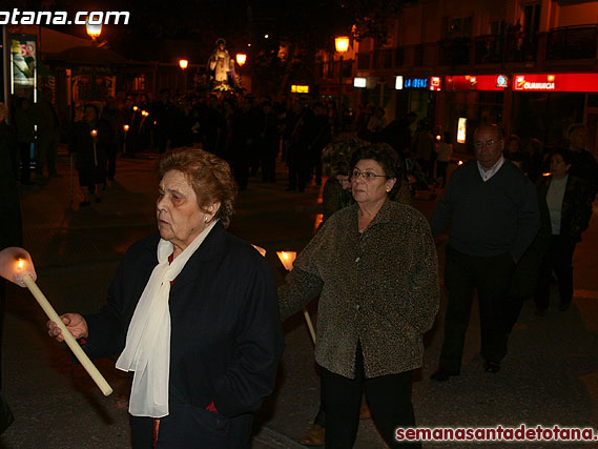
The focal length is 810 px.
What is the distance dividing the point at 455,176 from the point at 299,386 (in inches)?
81.1

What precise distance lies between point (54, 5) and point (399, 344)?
112 feet

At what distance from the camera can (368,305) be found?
4.06 m

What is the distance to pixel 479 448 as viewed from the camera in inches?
206

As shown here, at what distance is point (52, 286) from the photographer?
9.31 meters

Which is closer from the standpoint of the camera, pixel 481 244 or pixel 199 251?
pixel 199 251

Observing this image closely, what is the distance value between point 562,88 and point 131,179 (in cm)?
1815

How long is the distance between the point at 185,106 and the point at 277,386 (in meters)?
18.1

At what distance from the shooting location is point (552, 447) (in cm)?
525

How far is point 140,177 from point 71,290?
1121 centimetres

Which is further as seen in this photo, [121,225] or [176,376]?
[121,225]

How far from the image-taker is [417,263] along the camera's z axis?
13.6 feet

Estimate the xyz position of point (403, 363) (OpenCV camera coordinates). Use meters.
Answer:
(0.53, 0.70, 4.08)

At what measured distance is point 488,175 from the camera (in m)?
6.24

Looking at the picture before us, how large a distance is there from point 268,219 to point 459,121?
26287mm

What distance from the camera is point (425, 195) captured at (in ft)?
62.9

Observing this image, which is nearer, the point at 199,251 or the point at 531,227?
the point at 199,251

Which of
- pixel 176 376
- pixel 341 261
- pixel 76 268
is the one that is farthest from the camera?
pixel 76 268

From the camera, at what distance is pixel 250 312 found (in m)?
3.07

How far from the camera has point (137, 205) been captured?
15.4 metres

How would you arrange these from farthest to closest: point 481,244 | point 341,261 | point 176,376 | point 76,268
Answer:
point 76,268 → point 481,244 → point 341,261 → point 176,376

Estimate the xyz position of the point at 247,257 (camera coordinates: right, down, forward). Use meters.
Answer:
(-0.20, 0.13, 3.14)

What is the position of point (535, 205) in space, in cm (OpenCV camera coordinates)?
(184, -15, 624)
